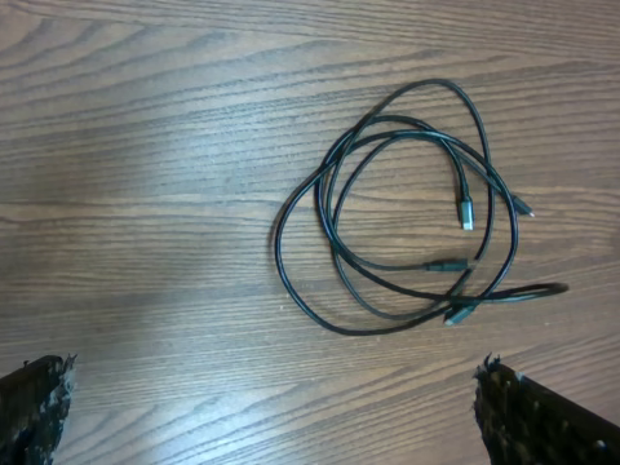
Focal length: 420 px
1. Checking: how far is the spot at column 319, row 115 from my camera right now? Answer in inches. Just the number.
13.2
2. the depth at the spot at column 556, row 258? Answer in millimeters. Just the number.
442
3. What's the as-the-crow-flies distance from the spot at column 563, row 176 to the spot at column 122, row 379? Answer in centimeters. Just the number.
44.4
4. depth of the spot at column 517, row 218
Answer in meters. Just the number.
0.417
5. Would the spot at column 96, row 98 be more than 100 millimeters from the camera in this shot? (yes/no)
Yes.
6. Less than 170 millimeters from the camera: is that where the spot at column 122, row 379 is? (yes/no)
No.
